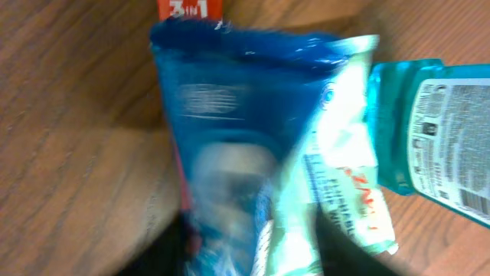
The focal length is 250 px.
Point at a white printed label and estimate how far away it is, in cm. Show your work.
Pixel: (448, 146)
Opposite edges: (448, 79), (448, 205)
Size in the image = 205 - 79 = 126 px
Actual size ≈ 5.6 cm
Distance = focal length × actual size / size in the image = 250 × 5.6 / 126 = 11.1 cm
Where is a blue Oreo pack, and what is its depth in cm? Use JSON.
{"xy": [243, 136], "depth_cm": 8.5}
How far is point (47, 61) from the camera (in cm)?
11.8
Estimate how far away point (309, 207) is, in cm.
13.5
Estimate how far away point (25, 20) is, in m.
0.114
